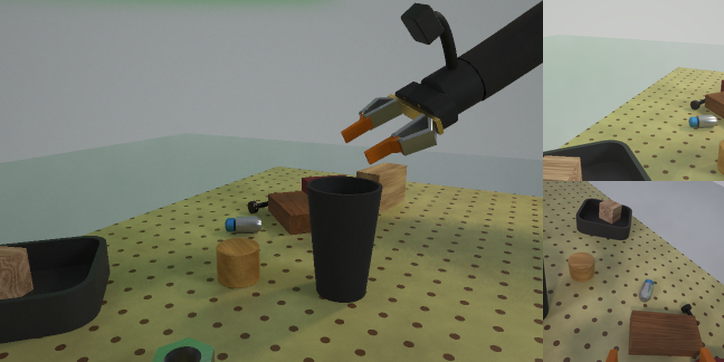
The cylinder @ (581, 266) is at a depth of 29 centimeters.
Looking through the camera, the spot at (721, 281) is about 137 centimeters away.
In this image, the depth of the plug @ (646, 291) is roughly 29 centimeters.
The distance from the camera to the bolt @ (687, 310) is 29 centimeters.
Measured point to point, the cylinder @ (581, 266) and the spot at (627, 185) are 261 centimeters apart.
